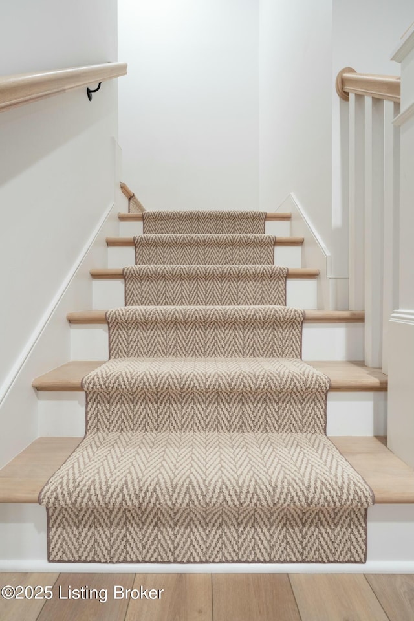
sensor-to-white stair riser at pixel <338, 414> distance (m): 1.53
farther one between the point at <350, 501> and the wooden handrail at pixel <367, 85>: wooden handrail at pixel <367, 85>
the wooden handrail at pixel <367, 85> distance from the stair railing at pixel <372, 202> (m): 0.37
